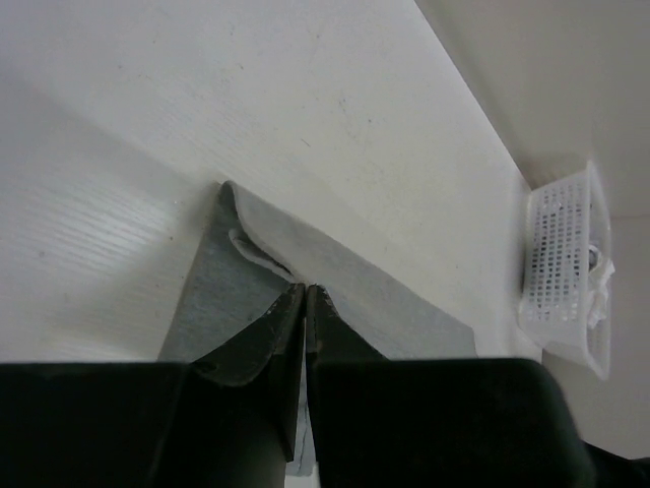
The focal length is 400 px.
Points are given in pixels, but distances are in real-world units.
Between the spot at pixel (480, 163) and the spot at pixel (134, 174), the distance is 51.4cm.
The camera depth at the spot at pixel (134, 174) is 22.8cm.
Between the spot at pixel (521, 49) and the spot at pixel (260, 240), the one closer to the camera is the spot at pixel (260, 240).
